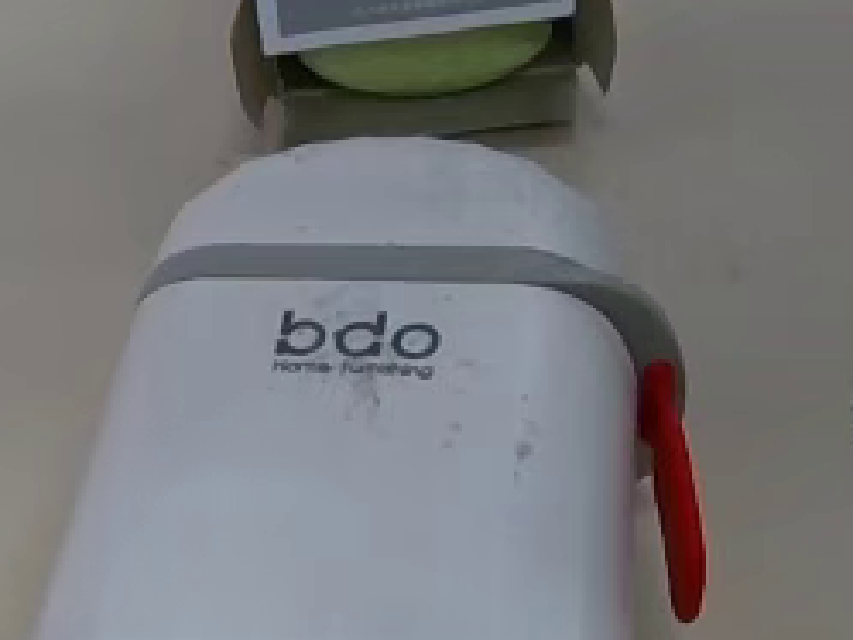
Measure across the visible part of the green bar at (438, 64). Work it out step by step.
Actual span ≈ 3.9 cm
Edge pixels: (322, 79), (543, 52)
Span in pixels = √((543 - 322)² + (79 - 52)²) = 223 px
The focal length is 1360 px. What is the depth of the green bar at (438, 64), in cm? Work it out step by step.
Distance = focal length × actual span / span in pixels = 1360 × 3.9 / 223 = 23.8 cm
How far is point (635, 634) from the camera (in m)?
0.162
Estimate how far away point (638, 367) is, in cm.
16.6
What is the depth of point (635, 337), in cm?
16.4
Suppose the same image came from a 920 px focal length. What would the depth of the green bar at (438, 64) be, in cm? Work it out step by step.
Distance = focal length × actual span / span in pixels = 920 × 3.9 / 223 = 16.1 cm
